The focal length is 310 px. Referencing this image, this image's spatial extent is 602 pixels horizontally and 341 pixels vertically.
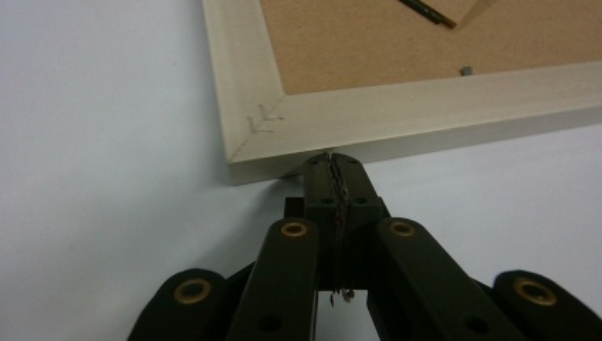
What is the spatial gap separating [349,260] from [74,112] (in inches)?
5.21

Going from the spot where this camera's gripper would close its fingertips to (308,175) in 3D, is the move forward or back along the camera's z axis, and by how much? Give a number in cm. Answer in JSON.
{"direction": "back", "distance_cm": 1.9}

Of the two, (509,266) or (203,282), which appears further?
(509,266)

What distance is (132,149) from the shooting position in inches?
5.13

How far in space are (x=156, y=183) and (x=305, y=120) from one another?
67mm

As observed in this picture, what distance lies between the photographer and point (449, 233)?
0.446 ft

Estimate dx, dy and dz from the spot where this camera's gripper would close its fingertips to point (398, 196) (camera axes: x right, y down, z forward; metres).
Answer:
(0.034, 0.004, 0.026)

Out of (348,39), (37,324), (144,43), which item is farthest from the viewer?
(348,39)

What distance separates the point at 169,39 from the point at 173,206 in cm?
8.9

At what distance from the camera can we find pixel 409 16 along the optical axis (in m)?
0.192

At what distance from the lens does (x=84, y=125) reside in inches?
5.18

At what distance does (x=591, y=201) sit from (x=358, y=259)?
145 mm

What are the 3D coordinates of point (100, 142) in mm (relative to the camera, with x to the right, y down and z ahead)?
(-85, -12, 129)

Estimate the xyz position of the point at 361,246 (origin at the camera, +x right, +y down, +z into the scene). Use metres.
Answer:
(0.016, 0.020, 0.082)

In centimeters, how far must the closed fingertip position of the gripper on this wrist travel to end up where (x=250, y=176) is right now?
3.0

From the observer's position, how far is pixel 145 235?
0.384ft

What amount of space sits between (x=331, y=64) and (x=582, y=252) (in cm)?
15.0

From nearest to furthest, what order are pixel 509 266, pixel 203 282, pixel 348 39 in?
pixel 203 282 < pixel 509 266 < pixel 348 39

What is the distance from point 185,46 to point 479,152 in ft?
0.521

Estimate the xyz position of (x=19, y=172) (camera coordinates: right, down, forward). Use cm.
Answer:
(-11.0, 0.1, 11.9)

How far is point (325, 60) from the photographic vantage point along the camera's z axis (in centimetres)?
17.2

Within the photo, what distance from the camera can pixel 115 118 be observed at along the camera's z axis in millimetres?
135

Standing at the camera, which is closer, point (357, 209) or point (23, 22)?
point (357, 209)

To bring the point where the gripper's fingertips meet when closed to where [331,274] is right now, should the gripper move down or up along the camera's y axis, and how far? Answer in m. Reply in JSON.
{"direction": "down", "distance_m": 0.021}

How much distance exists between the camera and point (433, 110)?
0.404 feet

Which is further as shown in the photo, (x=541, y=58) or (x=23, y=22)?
(x=541, y=58)

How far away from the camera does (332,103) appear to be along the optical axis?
0.118m
